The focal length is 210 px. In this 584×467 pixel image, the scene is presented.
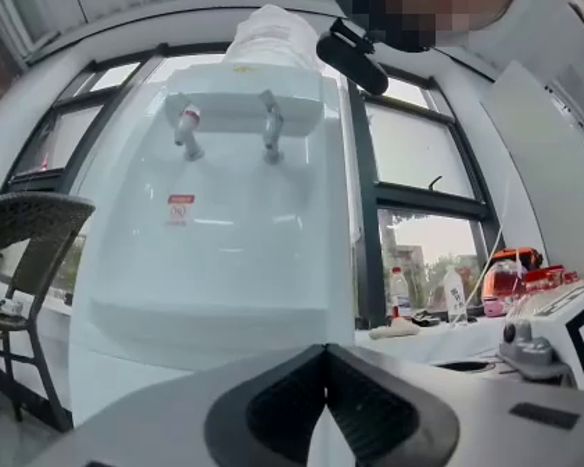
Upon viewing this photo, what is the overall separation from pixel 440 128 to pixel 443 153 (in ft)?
0.99

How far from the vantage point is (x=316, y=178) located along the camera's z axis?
9.90 inches

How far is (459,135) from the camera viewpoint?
126.3 cm

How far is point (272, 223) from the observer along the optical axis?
23.5cm

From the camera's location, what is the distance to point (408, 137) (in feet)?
3.93

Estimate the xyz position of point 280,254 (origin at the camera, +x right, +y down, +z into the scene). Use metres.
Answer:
(-0.012, 0.022, 0.220)

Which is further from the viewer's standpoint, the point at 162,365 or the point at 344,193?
the point at 344,193

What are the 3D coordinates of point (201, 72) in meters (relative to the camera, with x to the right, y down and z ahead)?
(-0.156, -0.266, 0.294)

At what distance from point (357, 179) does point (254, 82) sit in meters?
0.79

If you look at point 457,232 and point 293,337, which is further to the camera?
point 457,232

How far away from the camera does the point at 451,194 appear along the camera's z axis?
1.01m

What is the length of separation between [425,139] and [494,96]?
2.198ft

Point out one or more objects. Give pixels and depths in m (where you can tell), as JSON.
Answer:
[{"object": "water dispenser", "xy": [207, 273]}, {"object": "small red sticker", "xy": [181, 209], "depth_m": 0.238}]

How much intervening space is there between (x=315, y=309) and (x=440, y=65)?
8.408 ft

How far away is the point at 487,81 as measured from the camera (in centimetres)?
140.2

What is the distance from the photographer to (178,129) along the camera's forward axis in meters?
0.23

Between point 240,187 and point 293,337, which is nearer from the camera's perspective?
point 293,337

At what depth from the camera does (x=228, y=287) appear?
8.14 inches
